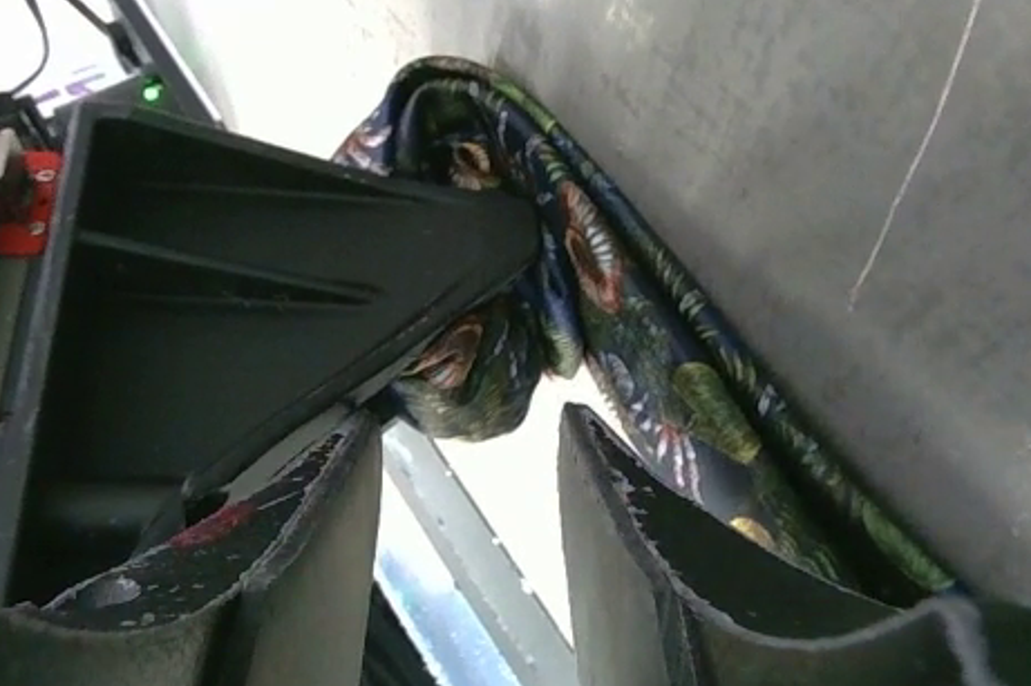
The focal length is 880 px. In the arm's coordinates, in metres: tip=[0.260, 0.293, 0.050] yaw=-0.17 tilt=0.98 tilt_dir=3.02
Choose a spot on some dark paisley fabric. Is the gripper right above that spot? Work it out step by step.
Dark paisley fabric: at (607, 305)
Spot straight below the gripper: (606, 341)
Error right in the picture: about -0.002 m
Error up in the picture: about 0.009 m
Picture right, in the arm's axes = (cos(yaw), sin(yaw)) = (cos(-0.17), sin(-0.17)) = (0.986, -0.169)
Picture up, in the arm's axes = (-sin(yaw), cos(yaw)) = (0.169, 0.986)
Move = error right * picture right + error up * picture up = -0.002 * (0.986, -0.169) + 0.009 * (0.169, 0.986) = (0.000, 0.009) m
Target = tip + move = (0.260, 0.293) + (0.000, 0.009) = (0.260, 0.302) m
Distance to move = sqrt(0.000^2 + 0.009^2) = 0.009 m
Lined up (within 0.02 m)? 0.009 < 0.02, so yes
